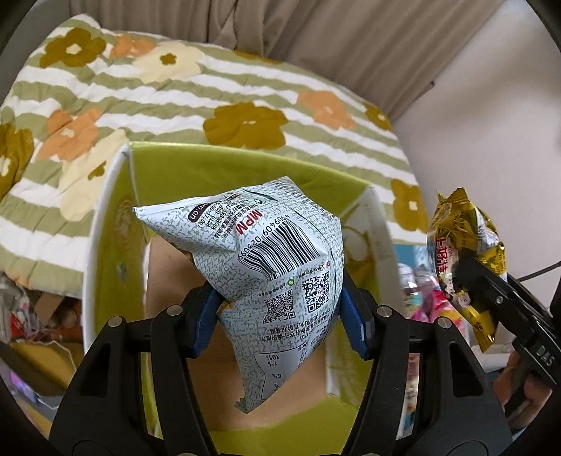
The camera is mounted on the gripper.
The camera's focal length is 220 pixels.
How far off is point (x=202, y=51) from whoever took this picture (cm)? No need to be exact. It's roughly 67 centimetres from the lens.
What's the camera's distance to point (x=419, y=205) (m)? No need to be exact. Point (x=419, y=205) sits about 0.80 metres away.
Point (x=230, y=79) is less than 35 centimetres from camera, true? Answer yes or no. No.
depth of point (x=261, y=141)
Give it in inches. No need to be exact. I'd say 24 inches.
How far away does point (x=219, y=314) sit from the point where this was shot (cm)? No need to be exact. I'd say 9 centimetres.
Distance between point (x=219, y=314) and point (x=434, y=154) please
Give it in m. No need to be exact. roughly 1.26 metres
